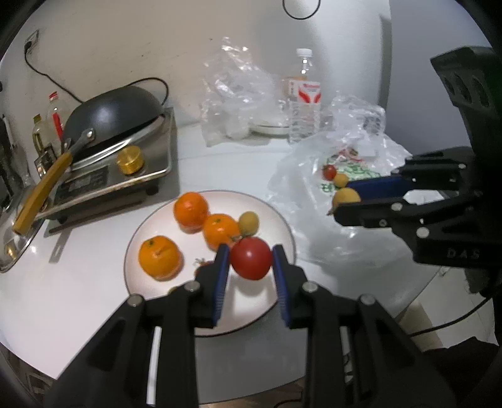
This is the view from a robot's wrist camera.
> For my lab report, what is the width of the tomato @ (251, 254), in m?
about 0.026 metres
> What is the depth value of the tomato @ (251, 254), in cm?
about 11.1 centimetres
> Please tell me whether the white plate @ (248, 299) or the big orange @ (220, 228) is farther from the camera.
the big orange
